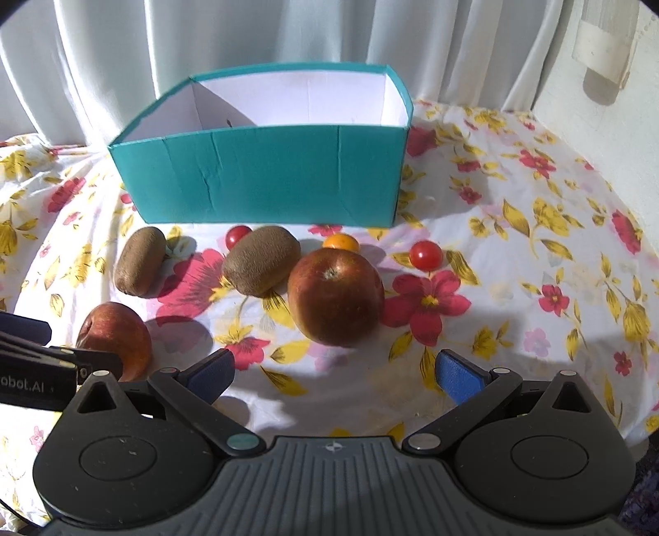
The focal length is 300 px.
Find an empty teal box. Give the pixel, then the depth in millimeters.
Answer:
(263,172), 247 millimeters

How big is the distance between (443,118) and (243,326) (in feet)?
1.505

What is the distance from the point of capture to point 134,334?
18.8cm

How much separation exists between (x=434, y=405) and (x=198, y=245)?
25.7 cm

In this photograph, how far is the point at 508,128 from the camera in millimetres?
461

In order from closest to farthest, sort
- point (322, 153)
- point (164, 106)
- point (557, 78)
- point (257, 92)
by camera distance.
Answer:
point (322, 153) < point (164, 106) < point (257, 92) < point (557, 78)

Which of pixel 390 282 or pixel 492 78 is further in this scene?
pixel 492 78

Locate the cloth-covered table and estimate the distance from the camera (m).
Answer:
(535, 289), 0.255 m

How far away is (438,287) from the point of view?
25.7cm

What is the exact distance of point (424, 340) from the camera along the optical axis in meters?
0.229

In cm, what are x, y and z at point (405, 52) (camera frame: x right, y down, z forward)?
(12.2, -37.9, 40.4)

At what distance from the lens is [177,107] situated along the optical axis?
338 mm

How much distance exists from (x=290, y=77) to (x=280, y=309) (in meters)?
0.314

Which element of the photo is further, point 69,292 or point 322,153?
point 69,292

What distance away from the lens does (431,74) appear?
442 millimetres

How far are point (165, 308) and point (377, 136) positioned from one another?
23.0 cm

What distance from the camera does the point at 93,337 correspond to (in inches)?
6.63

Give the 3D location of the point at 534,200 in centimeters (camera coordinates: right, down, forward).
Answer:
(26.8, -10.3, 33.5)

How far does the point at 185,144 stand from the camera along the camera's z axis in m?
0.220
